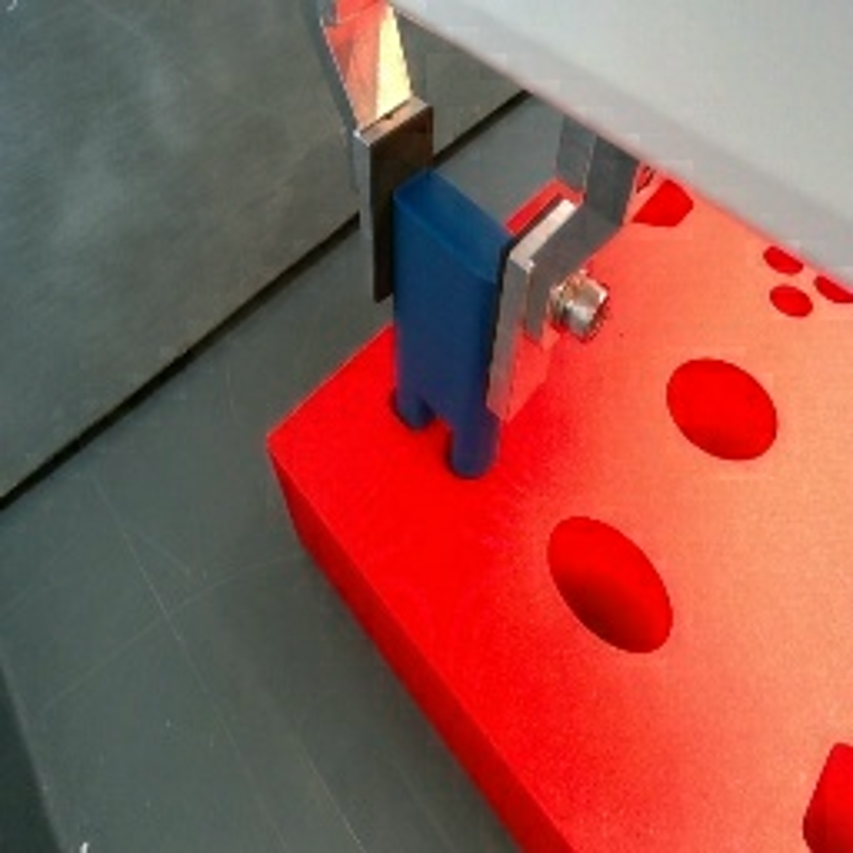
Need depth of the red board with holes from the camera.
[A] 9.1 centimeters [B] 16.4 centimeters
[B] 16.4 centimeters
